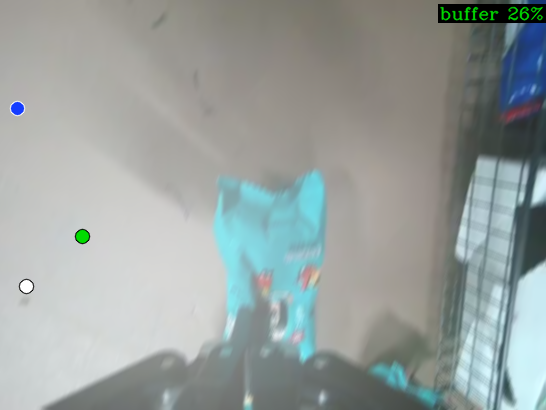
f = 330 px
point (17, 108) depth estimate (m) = 0.137
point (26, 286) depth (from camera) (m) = 0.155
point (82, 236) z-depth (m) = 0.157
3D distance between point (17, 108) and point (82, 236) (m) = 0.060
